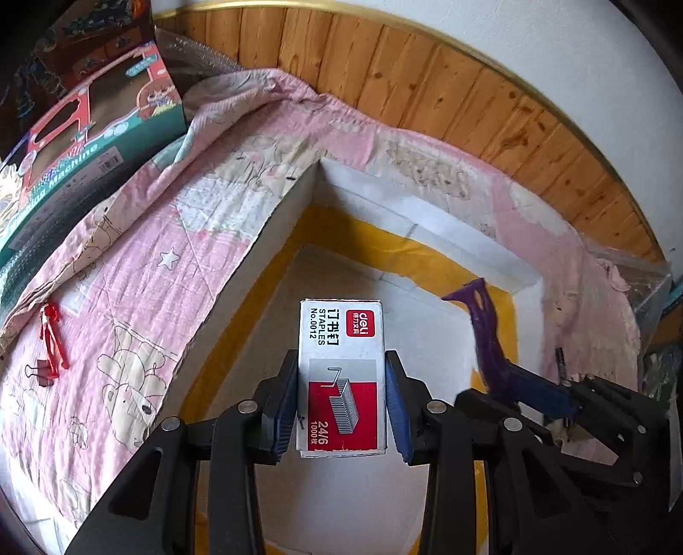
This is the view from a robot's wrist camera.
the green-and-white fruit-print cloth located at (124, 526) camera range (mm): Green-and-white fruit-print cloth not found.
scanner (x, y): Scanner not visible.
measured distance the box located at (427, 239) to the spot at (165, 410) (mm): 221
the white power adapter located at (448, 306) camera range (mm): Not in the image.
